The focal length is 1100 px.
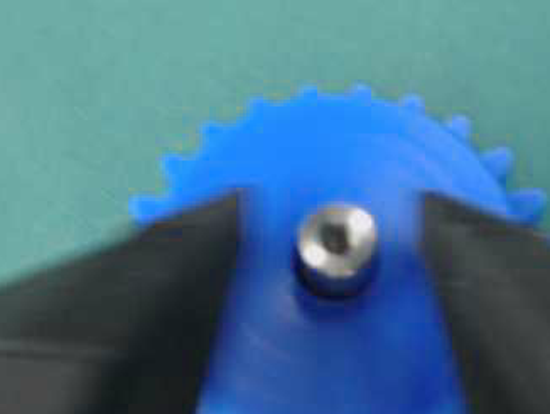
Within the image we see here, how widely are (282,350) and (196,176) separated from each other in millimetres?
32

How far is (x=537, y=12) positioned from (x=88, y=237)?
0.352 feet

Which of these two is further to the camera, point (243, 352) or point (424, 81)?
point (424, 81)

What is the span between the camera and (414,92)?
230mm

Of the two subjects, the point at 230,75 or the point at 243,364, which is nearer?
the point at 243,364

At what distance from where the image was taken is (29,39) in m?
0.242

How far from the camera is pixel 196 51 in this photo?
238mm

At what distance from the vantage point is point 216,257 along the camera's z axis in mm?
152

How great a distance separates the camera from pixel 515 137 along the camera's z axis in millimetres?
224

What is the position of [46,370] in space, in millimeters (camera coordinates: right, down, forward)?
(-19, 14, 94)

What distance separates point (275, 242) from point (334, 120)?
0.076ft

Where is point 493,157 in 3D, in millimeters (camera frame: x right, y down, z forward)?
(38, -8, 188)

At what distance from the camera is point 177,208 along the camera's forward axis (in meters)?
0.137

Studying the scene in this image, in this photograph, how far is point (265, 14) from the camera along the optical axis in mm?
241

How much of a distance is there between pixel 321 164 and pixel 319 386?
0.036m

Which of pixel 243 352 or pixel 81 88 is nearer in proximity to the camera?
pixel 243 352

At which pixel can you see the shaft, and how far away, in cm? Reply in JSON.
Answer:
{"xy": [336, 247], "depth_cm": 15.7}

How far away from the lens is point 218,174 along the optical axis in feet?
0.576
